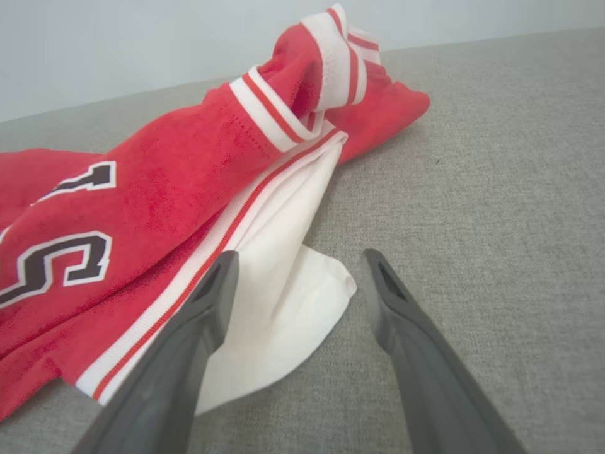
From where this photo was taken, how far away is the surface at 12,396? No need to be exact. 118 mm
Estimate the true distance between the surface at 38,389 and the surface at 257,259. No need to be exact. 100 mm
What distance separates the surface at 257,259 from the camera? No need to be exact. 122 mm
